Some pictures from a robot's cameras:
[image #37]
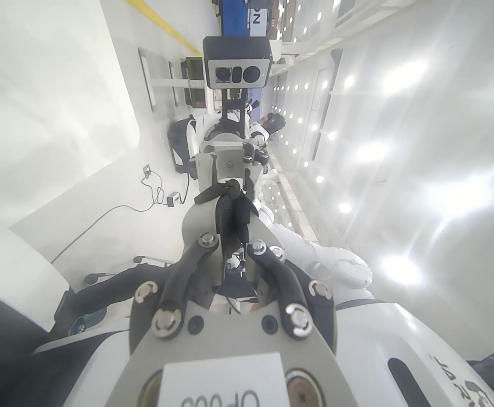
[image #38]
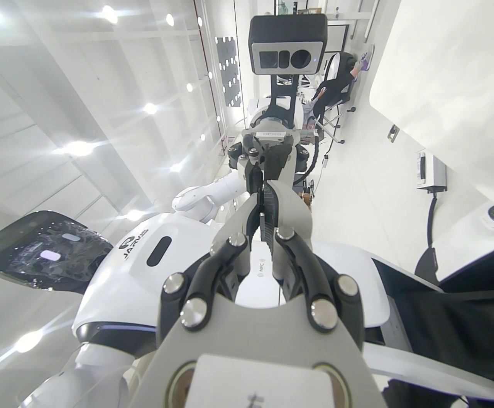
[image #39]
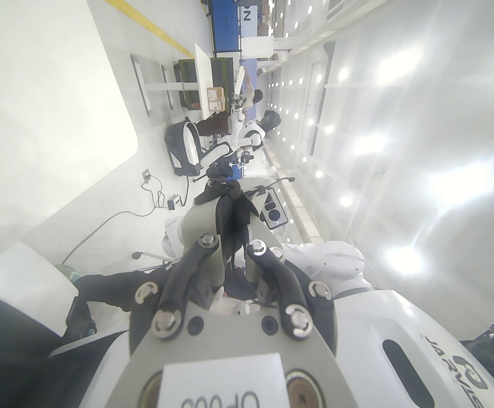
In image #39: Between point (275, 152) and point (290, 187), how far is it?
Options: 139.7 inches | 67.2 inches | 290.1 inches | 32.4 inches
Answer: 67.2 inches
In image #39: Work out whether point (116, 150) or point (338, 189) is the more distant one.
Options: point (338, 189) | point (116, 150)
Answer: point (338, 189)
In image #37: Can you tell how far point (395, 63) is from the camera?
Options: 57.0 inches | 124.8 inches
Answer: 124.8 inches
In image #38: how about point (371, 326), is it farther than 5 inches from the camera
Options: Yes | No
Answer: Yes
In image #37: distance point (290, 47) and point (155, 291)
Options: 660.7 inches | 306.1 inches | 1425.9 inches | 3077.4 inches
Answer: 306.1 inches
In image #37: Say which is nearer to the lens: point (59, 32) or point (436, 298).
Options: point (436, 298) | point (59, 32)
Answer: point (59, 32)
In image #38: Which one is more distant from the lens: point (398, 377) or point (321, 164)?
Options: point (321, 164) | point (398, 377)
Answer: point (321, 164)
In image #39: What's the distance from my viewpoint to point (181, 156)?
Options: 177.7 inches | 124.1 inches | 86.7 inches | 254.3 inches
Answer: 86.7 inches
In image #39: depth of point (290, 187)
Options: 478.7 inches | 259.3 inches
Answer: 259.3 inches
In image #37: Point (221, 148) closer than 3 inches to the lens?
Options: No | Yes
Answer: No
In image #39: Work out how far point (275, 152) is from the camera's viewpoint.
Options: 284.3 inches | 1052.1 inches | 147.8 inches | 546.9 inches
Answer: 284.3 inches
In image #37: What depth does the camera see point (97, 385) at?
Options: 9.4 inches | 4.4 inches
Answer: 9.4 inches
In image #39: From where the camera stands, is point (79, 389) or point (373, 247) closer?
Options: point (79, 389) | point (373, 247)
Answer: point (79, 389)
